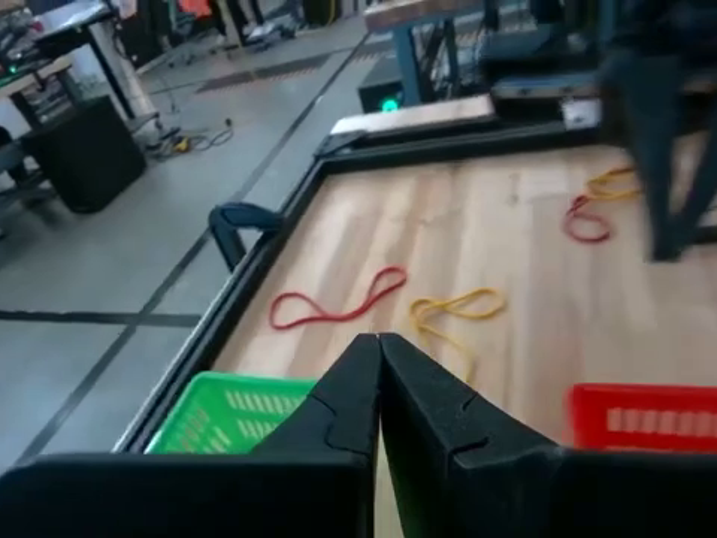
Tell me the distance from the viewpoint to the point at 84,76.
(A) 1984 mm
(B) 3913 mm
B
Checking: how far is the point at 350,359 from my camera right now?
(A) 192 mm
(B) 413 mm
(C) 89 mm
C
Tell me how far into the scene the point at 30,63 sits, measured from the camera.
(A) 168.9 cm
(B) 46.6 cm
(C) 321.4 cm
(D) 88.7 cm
C
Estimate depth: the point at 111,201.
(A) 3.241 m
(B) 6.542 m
A
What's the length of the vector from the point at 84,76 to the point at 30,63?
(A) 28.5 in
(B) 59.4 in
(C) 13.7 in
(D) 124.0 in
A
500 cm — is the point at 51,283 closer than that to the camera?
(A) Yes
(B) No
A
